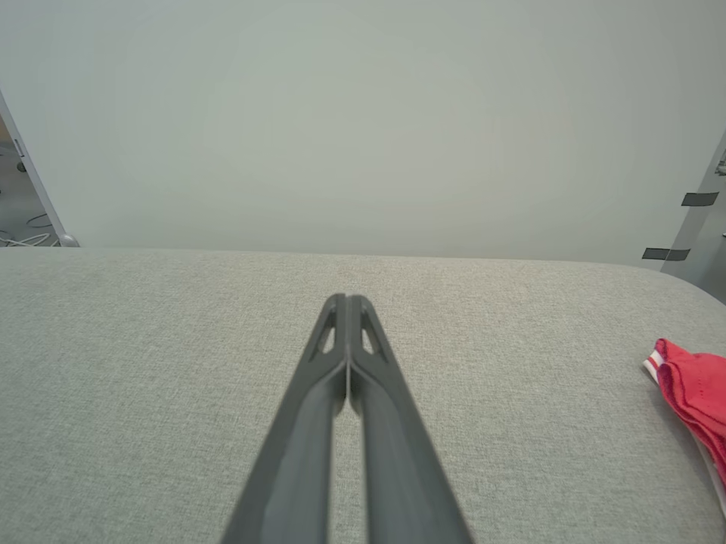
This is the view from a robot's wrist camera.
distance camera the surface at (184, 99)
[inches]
23.0
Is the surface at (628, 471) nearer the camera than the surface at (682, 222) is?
yes
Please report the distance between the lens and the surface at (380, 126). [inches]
22.4
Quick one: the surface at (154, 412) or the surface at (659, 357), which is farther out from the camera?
surface at (659, 357)
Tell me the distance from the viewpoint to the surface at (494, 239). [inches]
25.3
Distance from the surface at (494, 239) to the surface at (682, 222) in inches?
10.7
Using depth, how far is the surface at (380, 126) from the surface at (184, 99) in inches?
12.9
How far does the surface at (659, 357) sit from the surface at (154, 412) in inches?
14.8
